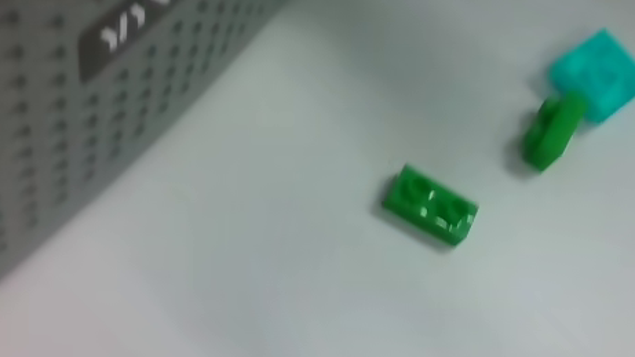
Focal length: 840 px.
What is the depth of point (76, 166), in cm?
21.9
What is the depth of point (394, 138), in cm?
31.4
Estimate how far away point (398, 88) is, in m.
0.324
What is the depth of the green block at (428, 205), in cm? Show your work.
Physical size ~ 3.0 cm
Endpoints: (393, 185), (468, 228)
Apparent size = sqrt((468 - 393)**2 + (228 - 185)**2) = 86 px
Depth = focal length * physical size / apparent size = 840 * 3.0 / 86 = 29.3 cm
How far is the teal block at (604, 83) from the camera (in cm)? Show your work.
Physical size ~ 2.9 cm
Endpoints: (573, 51), (624, 104)
Apparent size = sqrt((624 - 573)**2 + (104 - 51)**2) = 74 px
Depth = focal length * physical size / apparent size = 840 * 2.9 / 74 = 32.9 cm
